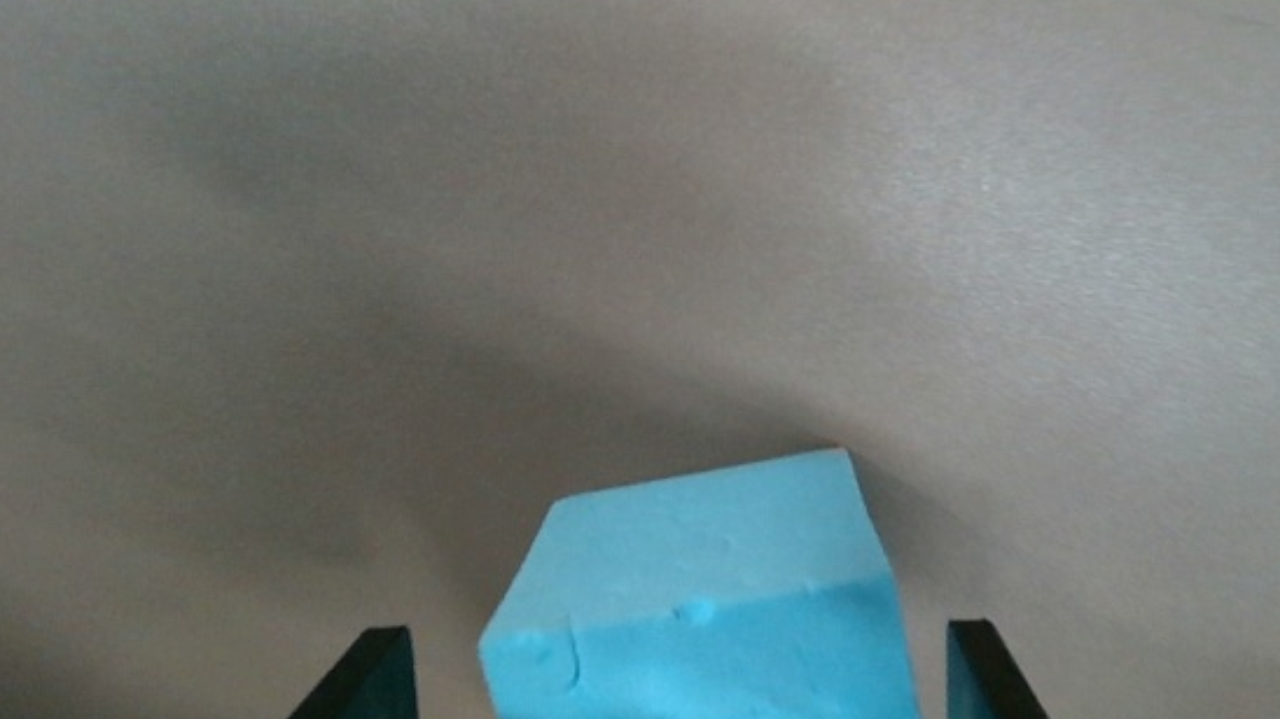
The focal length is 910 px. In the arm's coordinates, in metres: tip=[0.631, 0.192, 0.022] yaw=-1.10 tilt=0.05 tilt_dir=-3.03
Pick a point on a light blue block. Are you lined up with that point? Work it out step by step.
Light blue block: pixel (694, 643)
Going straight down, the gripper lands at: (684, 635)
Error right in the image ≈ 0.005 m
Error up in the image ≈ 0.018 m
Image right, in the arm's axes = (cos(yaw), sin(yaw)) = (cos(-1.10), sin(-1.10)) = (0.454, -0.891)
Image up, in the arm's axes = (-sin(yaw), cos(yaw)) = (0.891, 0.454)
Move = error right × image right + error up × image up = 0.005 × (0.454, -0.891) + 0.018 × (0.891, 0.454) = (0.018, 0.004) m
Goal = tip + move = (0.631, 0.192) + (0.018, 0.004) = (0.649, 0.196) m
Length of the move = √(0.018² + 0.004²) = 0.018 m
Lined up (within 0.02 m)? 0.018 < 0.02, so yes
